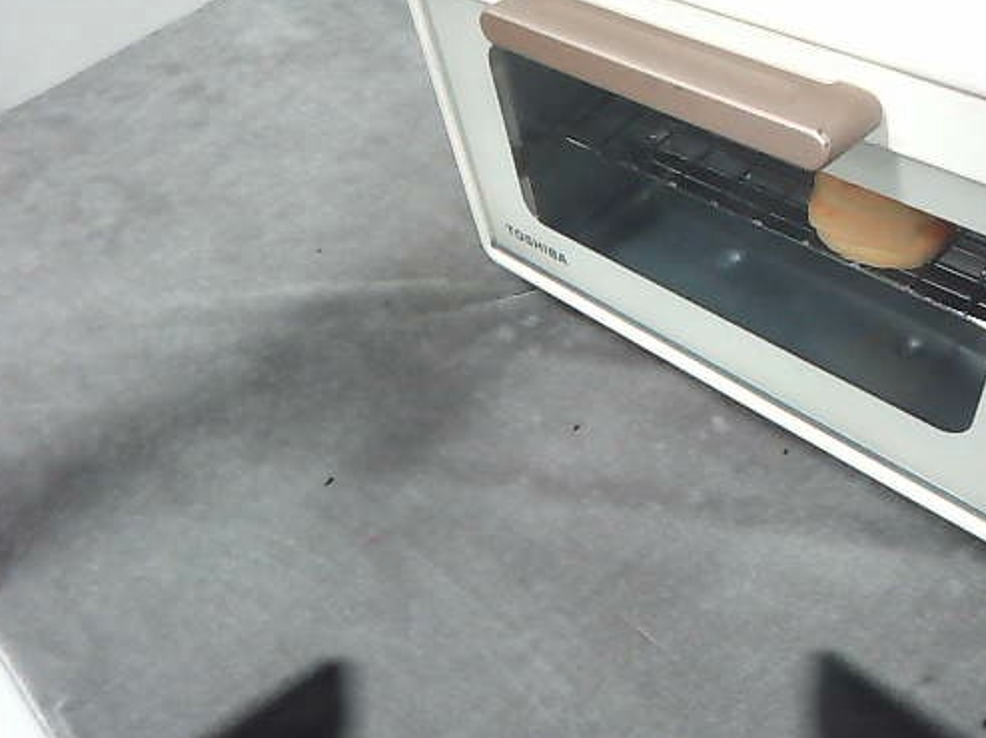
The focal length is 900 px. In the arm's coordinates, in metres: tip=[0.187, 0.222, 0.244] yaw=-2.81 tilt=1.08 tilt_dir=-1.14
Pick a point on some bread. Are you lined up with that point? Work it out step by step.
Bread: pixel (865, 226)
Spot straight below the gripper: below the picture
Offset right in the picture ~ 0.087 m
Offset up in the picture ~ 0.225 m
Picture right, in the arm's axes = (cos(yaw), sin(yaw)) = (cos(-2.81), sin(-2.81)) = (-0.946, -0.326)
Picture up, in the arm's axes = (-sin(yaw), cos(yaw)) = (0.326, -0.946)
Move = offset right * picture right + offset up * picture up = 0.087 * (-0.946, -0.326) + 0.225 * (0.326, -0.946) = (-0.009, -0.241) m
New position = tip + move = (0.187, 0.222) + (-0.009, -0.241) = (0.178, -0.019) m
Distance to move = sqrt((-0.009)**2 + (-0.241)**2) = 0.241 m
Lined up (within 0.02 m)? 0.241 >= 0.02, so no
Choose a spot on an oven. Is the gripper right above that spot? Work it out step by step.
Oven: pixel (909, 266)
Spot straight below the gripper: below the picture
Offset right in the picture ~ 0.103 m
Offset up in the picture ~ 0.219 m
Picture right, in the arm's axes = (cos(yaw), sin(yaw)) = (cos(-2.81), sin(-2.81)) = (-0.946, -0.326)
Picture up, in the arm's axes = (-sin(yaw), cos(yaw)) = (0.326, -0.946)
Move = offset right * picture right + offset up * picture up = 0.103 * (-0.946, -0.326) + 0.219 * (0.326, -0.946) = (-0.026, -0.241) m
New position = tip + move = (0.187, 0.222) + (-0.026, -0.241) = (0.161, -0.019) m
Distance to move = sqrt((-0.026)**2 + (-0.241)**2) = 0.242 m
Lined up (within 0.02 m)? 0.242 >= 0.02, so no
